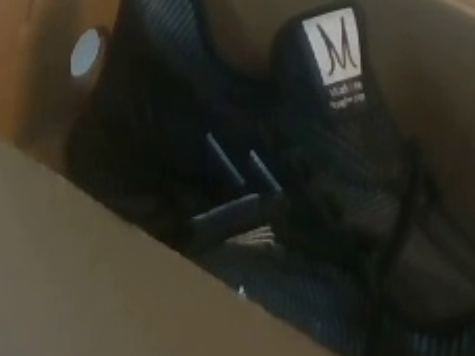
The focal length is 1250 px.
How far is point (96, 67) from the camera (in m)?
0.616
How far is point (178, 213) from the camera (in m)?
0.548
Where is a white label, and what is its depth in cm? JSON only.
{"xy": [334, 34], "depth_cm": 49.8}
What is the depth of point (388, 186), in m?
0.492
